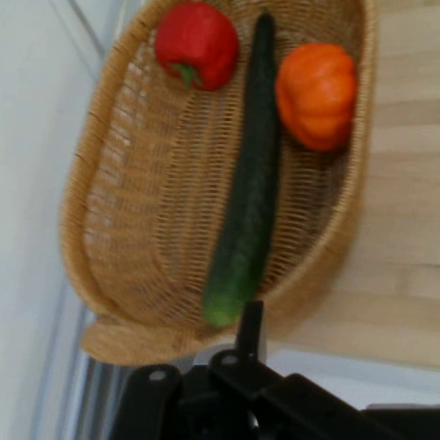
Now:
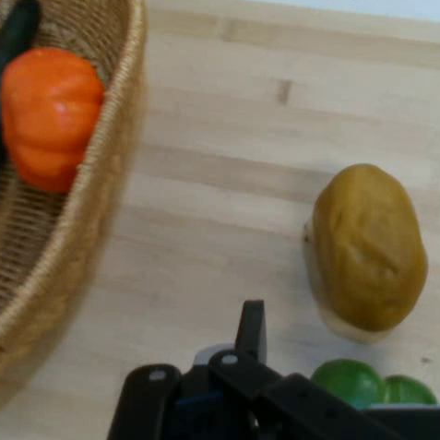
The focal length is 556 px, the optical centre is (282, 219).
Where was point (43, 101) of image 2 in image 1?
[316, 81]
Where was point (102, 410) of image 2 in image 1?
[394, 299]
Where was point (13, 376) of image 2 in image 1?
[322, 286]
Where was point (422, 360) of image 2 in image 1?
out of view
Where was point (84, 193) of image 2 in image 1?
[361, 138]
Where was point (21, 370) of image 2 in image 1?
[327, 280]
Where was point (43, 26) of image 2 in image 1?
[278, 34]
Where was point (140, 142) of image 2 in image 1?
[373, 103]
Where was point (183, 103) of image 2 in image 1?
[401, 65]
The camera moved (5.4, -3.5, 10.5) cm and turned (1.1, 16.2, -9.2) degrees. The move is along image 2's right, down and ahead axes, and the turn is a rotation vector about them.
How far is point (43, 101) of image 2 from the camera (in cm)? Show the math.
Match in image 1: (316, 81)
Lens distortion: small
Without the rotation = (316, 81) rotated by (-1.1, -16.2, 9.2) degrees = (179, 85)
Parallax in x = 179 - 43 = 136 px
Pixels from centre = 179 - 282 = -103 px
Depth = (focal length * move right - pixels from centre * move ahead) / parallax = (556 * 5.4 - (-103) * 10.5) / 136 = (3002.4 - (-1081.5)) / 136 = 4083.9 / 136 = 30.0 cm
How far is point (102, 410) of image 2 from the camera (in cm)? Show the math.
Match in image 1: (394, 299)
Lens distortion: small
Without the rotation = (394, 299) rotated by (-1.1, -16.2, 9.2) degrees = (221, 313)
Parallax in x = 221 - 102 = 119 px
Pixels from centre = 221 - 282 = -61 px
Depth = (focal length * move right - pixels from centre * move ahead) / parallax = (556 * 5.4 - (-61) * 10.5) / 119 = (3002.4 - (-640.5)) / 119 = 3642.9 / 119 = 30.6 cm
